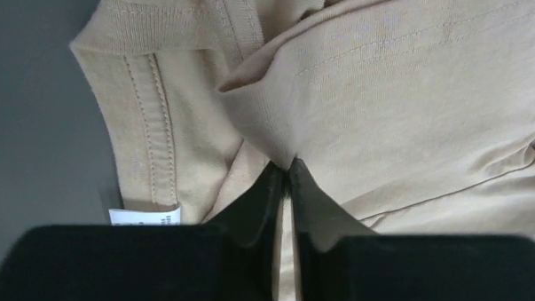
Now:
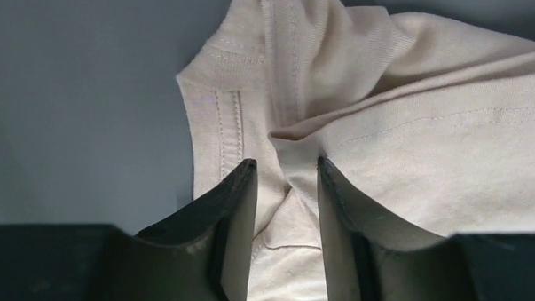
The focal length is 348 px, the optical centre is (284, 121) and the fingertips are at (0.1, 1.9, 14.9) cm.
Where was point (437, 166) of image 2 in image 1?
[388, 106]
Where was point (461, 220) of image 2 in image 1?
[411, 161]
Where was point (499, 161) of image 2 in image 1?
[446, 92]
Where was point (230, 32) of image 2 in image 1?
out of view
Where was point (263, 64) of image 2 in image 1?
[183, 15]
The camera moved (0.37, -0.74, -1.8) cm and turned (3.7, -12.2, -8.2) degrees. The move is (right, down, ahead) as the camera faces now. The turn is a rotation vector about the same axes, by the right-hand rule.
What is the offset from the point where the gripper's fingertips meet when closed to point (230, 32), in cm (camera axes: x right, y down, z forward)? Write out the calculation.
Same point in image 1: out of view, so can't triangulate
Depth ≈ 13.0 cm
Right of the camera = (x − centre x) × depth ÷ focal length = (230 − 284) × 13.0 ÷ 348 = -2.0 cm
Down from the camera = (y − centre y) × depth ÷ focal length = (32 − 121) × 13.0 ÷ 348 = -3.3 cm
From the fingertips = (right, down, depth) − fingertips = (-2.0, -3.3, 13.0) − (0.1, 1.9, 14.9) = (-2.1, -5.2, -1.9) cm
Between the fingers? no
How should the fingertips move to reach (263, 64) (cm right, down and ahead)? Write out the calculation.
Same point in image 1: (183, 15)
Lens distortion: small
Without the rotation = (183, 15) rotated by (-3.7, 12.2, 8.2) degrees = (274, 35)
Shift in y = 35 − 64 = -29 px
Pixels from centre = 35 − 121 = -86 px
Depth = (focal length × move down − pixels from centre × move ahead) ÷ shift = (348 × (-0.74) − (-86) × (-1.8)) ÷ (-29) = (-257.52 − 154.8) ÷ (-29) = -412.32 ÷ (-29) = 14.2 cm
Right of the camera = (x − centre x) × depth ÷ focal length = (263 − 284) × 14.2 ÷ 348 = -0.9 cm
Down from the camera = (y − centre y) × depth ÷ focal length = (64 − 121) × 14.2 ÷ 348 = -2.3 cm
From the fingertips = (right, down, depth) − fingertips = (-0.9, -2.3, 14.2) − (0.1, 1.9, 14.9) = (-1.0, -4.2, -0.7) cm
Between the fingers? no
